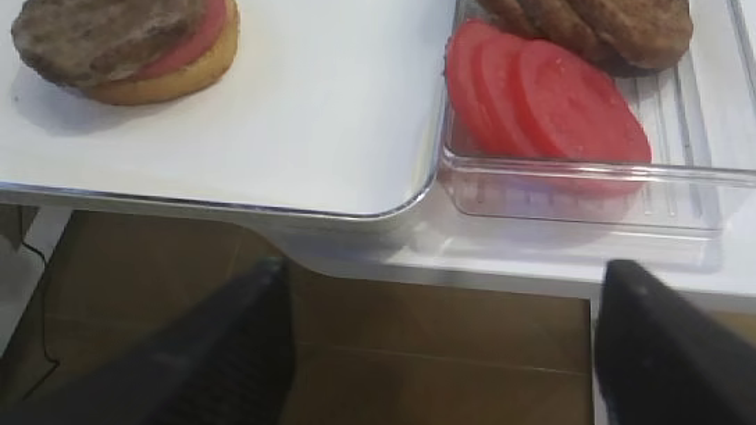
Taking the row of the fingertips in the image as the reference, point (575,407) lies below it.
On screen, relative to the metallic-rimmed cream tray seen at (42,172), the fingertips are lower.
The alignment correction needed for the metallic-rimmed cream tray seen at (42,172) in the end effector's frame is 19.1 centimetres left and 5.3 centimetres down.
